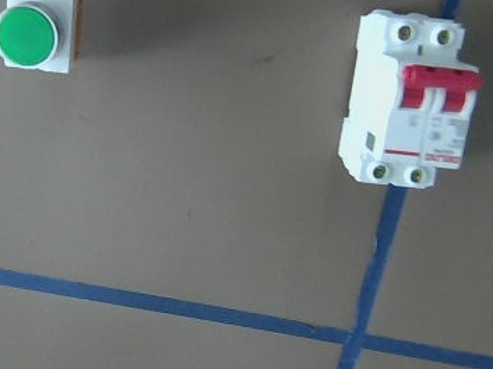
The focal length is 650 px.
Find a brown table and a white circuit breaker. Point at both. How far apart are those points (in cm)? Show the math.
Brown table: pixel (185, 217), depth ≈ 35.7 cm
White circuit breaker: pixel (414, 119), depth ≈ 27.5 cm
Offset across the image ≈ 10.9 cm
Depth offset = 35.7 - 27.5 = 8.2 cm
Distance = √(offset across the image² + depth offset²) = √(10.9² + 8.2²) = 13.6 cm
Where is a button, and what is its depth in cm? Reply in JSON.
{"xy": [39, 35], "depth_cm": 27.1}
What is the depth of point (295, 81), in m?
0.336
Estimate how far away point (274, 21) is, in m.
0.328
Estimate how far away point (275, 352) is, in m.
0.378
